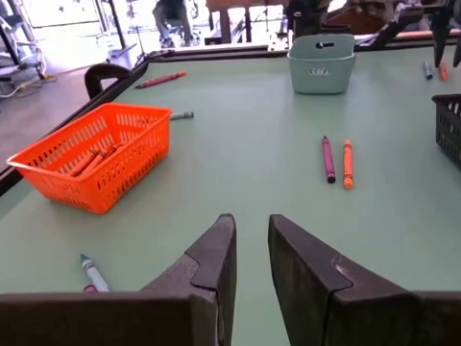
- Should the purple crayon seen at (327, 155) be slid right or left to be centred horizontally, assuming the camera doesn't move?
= left
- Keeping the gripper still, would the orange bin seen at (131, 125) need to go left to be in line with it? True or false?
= false
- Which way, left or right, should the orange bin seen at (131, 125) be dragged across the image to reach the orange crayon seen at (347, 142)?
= right
